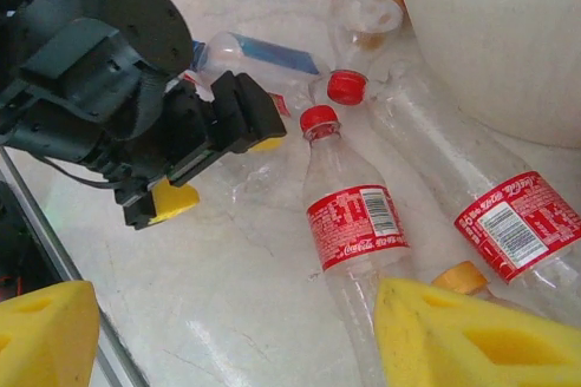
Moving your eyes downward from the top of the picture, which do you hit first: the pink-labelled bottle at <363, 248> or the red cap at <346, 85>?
the red cap
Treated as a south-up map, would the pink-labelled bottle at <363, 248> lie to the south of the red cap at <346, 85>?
no
